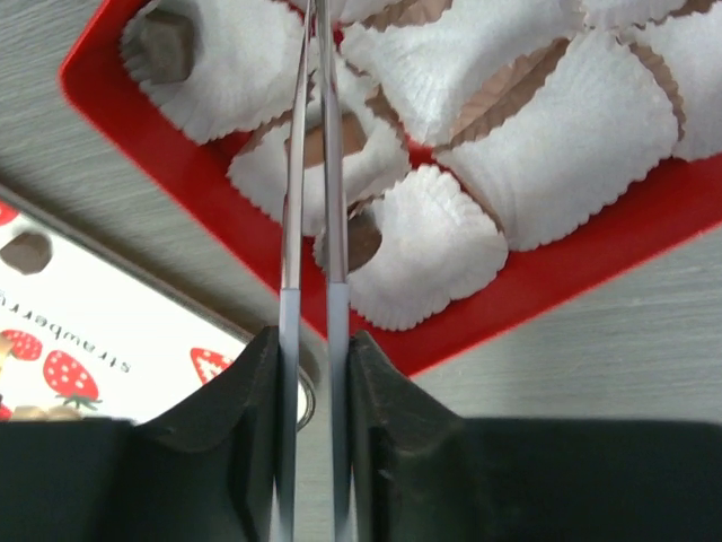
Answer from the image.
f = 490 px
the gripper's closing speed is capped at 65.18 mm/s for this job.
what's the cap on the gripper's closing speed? 65.18 mm/s
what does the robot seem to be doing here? moving small brown pieces with tweezers
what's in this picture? a wrist-camera view of long metal tweezer-like tips over a red container of white crinkled paper cups, some holding brown pieces, next to a white tray with strawberry drawings on a grey wood-look surface.
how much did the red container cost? i can't tell its price from a photo.
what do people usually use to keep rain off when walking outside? an umbrella
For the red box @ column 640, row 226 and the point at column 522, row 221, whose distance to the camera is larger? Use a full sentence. Between the red box @ column 640, row 226 and the point at column 522, row 221, the greater distance from the camera belongs to the point at column 522, row 221.
